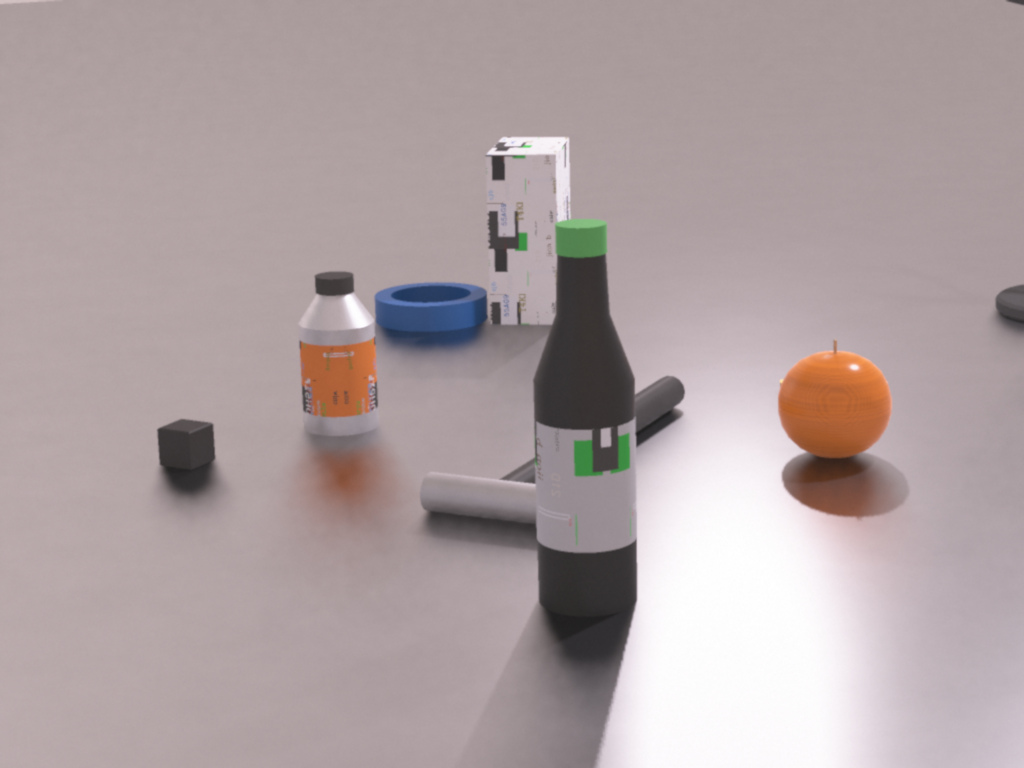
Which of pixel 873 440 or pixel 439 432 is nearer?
pixel 873 440

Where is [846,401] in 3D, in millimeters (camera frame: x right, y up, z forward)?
(238, -12, 1566)

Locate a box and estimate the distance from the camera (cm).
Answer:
[525, 226], 202.4 cm

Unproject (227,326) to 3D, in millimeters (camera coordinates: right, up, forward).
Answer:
(-268, 54, 2077)

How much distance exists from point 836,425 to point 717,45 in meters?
2.90

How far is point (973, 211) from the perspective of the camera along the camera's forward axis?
2.55 meters

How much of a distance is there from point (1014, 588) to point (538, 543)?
0.951 ft

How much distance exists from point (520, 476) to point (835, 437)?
0.781 ft

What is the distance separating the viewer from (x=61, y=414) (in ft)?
5.85

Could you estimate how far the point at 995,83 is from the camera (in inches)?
145.00

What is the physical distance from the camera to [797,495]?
1523 millimetres

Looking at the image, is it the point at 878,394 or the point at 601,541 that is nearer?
the point at 601,541

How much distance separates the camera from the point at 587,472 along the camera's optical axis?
1.28m

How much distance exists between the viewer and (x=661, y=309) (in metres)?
2.10

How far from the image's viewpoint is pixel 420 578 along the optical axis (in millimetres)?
1379

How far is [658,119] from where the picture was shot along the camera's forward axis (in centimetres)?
337.0

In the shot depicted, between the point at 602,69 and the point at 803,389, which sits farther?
the point at 602,69

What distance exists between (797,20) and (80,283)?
112.35 inches

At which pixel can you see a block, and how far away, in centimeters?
[186,444], 161.6 centimeters
